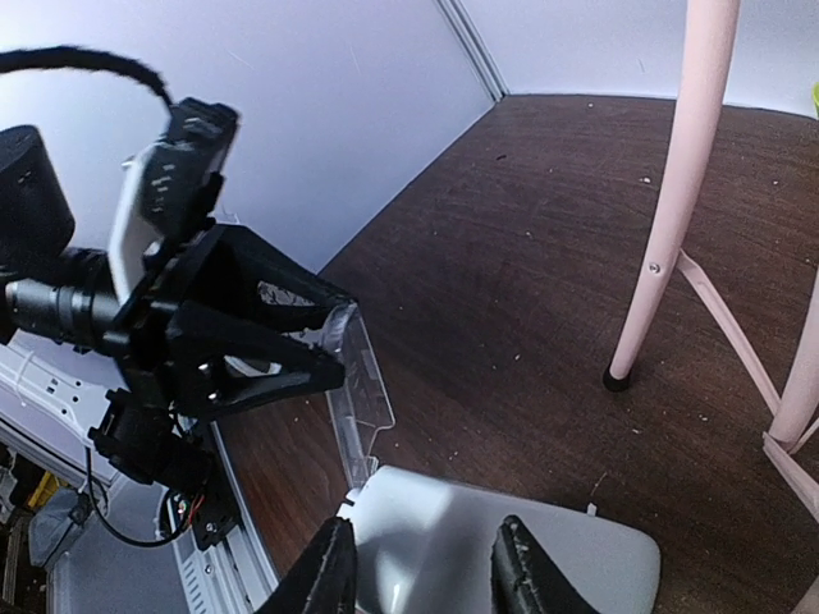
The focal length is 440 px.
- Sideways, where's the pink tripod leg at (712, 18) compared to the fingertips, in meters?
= 0.066 to the right
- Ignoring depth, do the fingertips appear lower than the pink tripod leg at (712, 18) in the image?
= yes
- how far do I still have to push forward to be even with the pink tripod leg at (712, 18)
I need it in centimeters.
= 2.7
